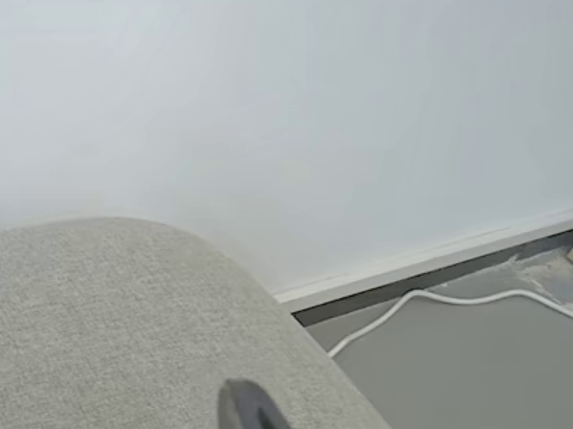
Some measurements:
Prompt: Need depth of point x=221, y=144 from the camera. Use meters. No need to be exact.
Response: Roughly 0.54 meters.

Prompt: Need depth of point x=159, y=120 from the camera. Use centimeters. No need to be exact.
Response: I'd estimate 49 centimeters.

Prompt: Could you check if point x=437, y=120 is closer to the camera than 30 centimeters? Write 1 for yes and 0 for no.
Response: 0

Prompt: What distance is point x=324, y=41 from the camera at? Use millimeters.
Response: Maybe 537 millimeters.

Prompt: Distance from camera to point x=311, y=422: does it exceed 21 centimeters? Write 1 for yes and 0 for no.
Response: 1

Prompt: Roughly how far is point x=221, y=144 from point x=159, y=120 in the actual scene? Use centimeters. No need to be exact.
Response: About 6 centimeters.

